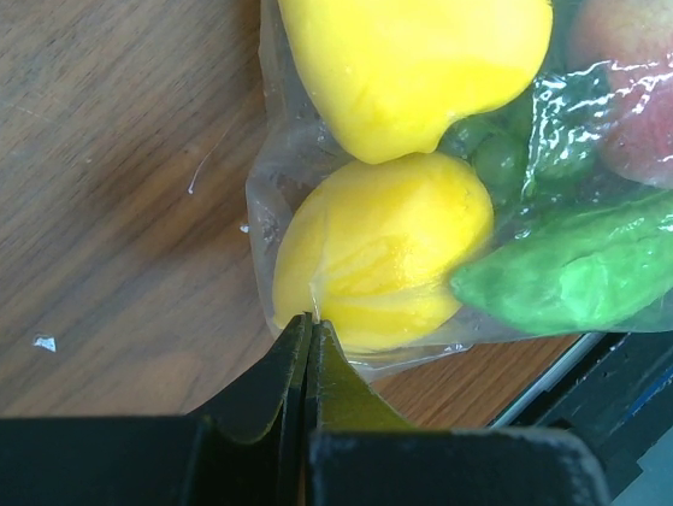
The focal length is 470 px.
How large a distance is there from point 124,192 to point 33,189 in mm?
29

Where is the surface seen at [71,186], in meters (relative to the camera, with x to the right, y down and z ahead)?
(-0.093, -0.023, 0.164)

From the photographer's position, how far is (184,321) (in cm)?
19.6

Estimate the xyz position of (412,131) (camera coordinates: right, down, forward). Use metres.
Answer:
(0.021, -0.034, 0.132)

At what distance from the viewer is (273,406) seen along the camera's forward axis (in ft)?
0.264

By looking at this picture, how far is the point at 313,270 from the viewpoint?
14.9 cm

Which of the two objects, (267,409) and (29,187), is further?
(29,187)

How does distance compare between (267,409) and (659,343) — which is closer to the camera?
(267,409)

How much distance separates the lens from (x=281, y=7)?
125mm

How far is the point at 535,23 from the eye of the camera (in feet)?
0.414

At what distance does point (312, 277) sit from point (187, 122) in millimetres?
74

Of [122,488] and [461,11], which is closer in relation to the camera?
[122,488]

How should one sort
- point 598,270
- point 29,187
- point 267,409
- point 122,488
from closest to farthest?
point 122,488 < point 267,409 < point 598,270 < point 29,187

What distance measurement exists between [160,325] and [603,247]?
0.539 ft

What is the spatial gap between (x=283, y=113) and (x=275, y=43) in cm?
2.4

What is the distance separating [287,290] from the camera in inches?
6.13

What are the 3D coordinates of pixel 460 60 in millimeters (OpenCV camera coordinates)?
(33, -51, 123)

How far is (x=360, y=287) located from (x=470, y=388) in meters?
0.156

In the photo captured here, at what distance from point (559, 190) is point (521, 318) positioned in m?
0.045

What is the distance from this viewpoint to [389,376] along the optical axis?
0.796 ft

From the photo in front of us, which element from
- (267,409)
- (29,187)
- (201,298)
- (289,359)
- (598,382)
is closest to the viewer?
(267,409)

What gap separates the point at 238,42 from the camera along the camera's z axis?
0.164 metres

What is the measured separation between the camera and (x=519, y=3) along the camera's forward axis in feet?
0.404
